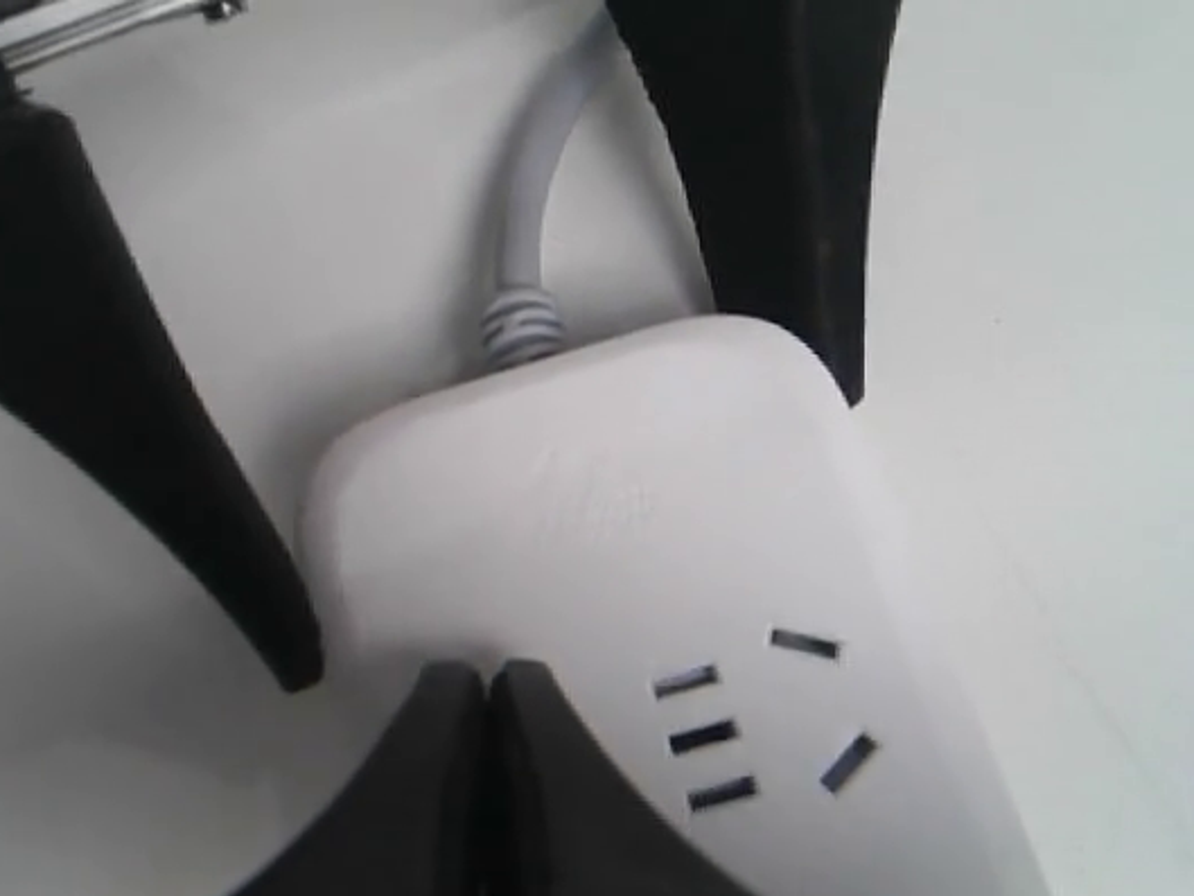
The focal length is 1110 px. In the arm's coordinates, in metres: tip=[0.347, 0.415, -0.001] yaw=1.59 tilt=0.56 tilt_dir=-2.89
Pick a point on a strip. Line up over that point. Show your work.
Strip: pixel (655, 497)
Going straight down, the gripper lands at: (494, 800)
Offset right in the picture ~ 0.019 m
Offset up in the picture ~ 0.034 m
Picture right, in the arm's axes = (cos(yaw), sin(yaw)) = (cos(1.59), sin(1.59)) = (-0.019, 1.000)
Picture up, in the arm's axes = (-sin(yaw), cos(yaw)) = (-1.000, -0.019)
Move = offset right * picture right + offset up * picture up = 0.019 * (-0.019, 1.000) + 0.034 * (-1.000, -0.019) = (-0.034, 0.018) m
Goal = tip + move = (0.347, 0.415) + (-0.034, 0.018) = (0.313, 0.433) m
Distance to move = sqrt((-0.034)**2 + 0.018**2) = 0.038 m
Already lined up (within 0.02 m)? 0.038 >= 0.02, so no
